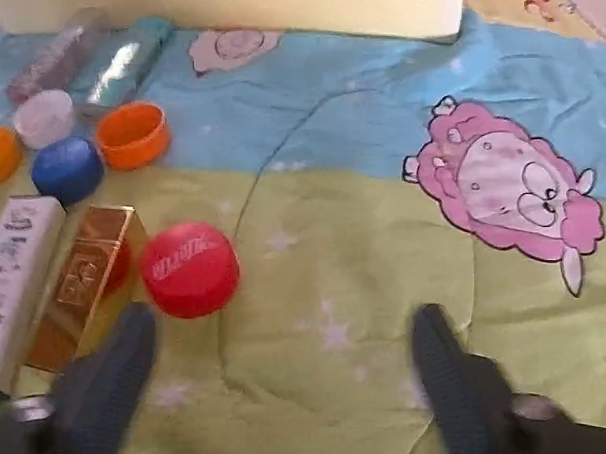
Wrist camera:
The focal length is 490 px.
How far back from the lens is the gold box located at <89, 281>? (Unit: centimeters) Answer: roughly 13.5 centimeters
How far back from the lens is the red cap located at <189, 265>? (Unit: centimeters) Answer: roughly 14.1 centimeters
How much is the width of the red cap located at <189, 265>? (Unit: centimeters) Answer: roughly 2.9 centimeters
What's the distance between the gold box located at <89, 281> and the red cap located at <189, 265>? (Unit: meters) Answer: roughly 0.031 meters
